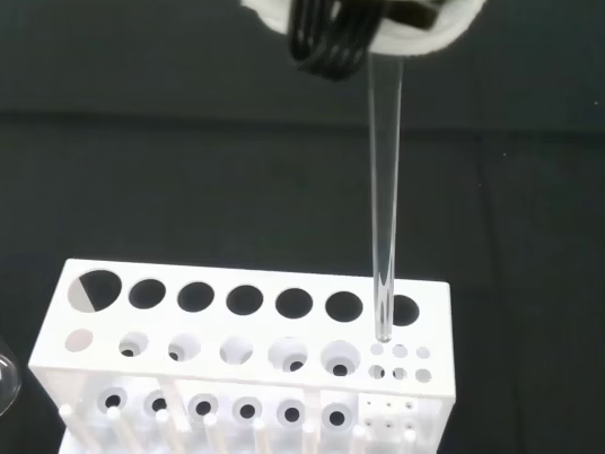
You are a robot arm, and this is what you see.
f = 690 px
Prompt: From the camera's point of view, is point [336, 294] or point [61, 2] farther away?
Response: Given point [61, 2] and point [336, 294], the farther one from the lens is point [61, 2].

Prompt: In the actual world, point [549, 53] is how far from point [309, 160]?
Response: In the real scene, point [549, 53] and point [309, 160] are separated by 27.0 cm, point to point.

Prompt: Find the distance between point [578, 420] and the camera.
Response: Point [578, 420] lies at roughly 44.7 cm from the camera.

Prompt: Give the 3D distance separating point [336, 294] and point [61, 2].
Response: Between point [336, 294] and point [61, 2], the distance is 50.2 cm.

Prompt: How far away from the viewer does point [110, 284] sit?
Response: From the lens, point [110, 284] is about 46.4 cm away.

Prompt: For this image, determine the depth of point [549, 53].
Response: Measured from the camera, point [549, 53] is 67.0 cm away.

Prompt: Say the depth of point [360, 407].
Response: Seen from the camera, point [360, 407] lies at a depth of 44.0 cm.

Prompt: If I drew a straight line from point [578, 420] to point [110, 284], how long would it be?
Response: The Euclidean distance from point [578, 420] to point [110, 284] measures 31.7 cm.

